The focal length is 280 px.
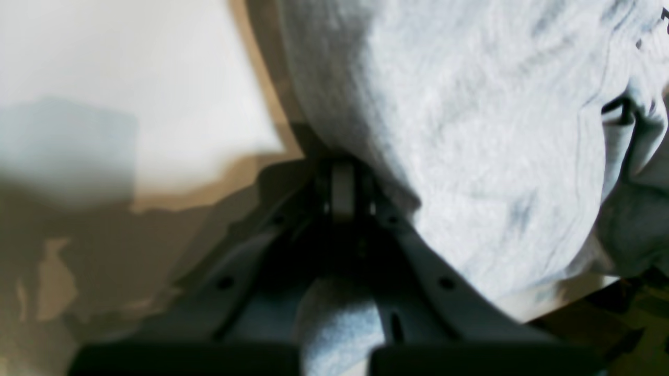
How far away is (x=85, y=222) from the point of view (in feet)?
0.30

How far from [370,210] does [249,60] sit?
6.4 cm

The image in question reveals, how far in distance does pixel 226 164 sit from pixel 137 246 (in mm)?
43

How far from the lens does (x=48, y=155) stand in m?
0.08

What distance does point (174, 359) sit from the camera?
0.128 feet

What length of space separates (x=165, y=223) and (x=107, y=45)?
0.188ft

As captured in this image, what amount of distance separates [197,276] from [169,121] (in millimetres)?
61

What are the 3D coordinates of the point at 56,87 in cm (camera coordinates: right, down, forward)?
(-7.7, -2.8, 7.6)

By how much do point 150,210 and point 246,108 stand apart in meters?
0.05

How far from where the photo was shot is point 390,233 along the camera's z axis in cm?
8.1

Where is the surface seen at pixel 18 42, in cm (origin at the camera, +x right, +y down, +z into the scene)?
(-8.1, -3.8, 6.9)

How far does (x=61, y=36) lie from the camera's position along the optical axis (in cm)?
7.2

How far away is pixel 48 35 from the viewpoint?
0.07 m

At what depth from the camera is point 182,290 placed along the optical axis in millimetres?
113

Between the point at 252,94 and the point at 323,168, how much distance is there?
3.6 cm

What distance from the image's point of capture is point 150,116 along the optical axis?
87 millimetres

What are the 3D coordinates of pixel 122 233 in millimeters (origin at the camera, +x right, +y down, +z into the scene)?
(-75, 15, 97)

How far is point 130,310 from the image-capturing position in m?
0.11
